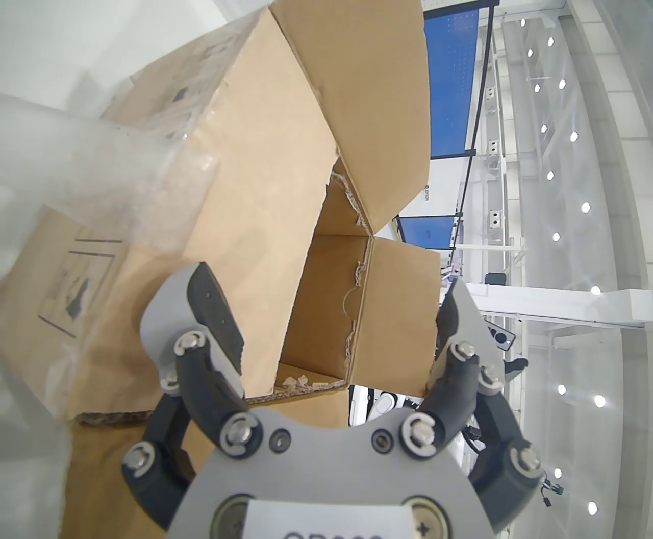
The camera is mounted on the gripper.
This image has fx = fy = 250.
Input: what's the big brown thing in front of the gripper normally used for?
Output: it's a cardboard box, normally used for packing, storing or shipping things.
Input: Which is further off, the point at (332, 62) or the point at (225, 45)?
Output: the point at (332, 62)
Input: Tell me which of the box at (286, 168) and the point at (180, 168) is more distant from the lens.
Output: the box at (286, 168)
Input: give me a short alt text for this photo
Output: gripper facing an open cardboard box indoors
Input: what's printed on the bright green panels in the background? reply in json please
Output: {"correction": "the panels in the background are blue, not green", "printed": "nothing readable"}
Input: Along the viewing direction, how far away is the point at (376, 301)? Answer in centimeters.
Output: 36.8 centimetres
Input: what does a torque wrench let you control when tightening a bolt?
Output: how much turning force you apply
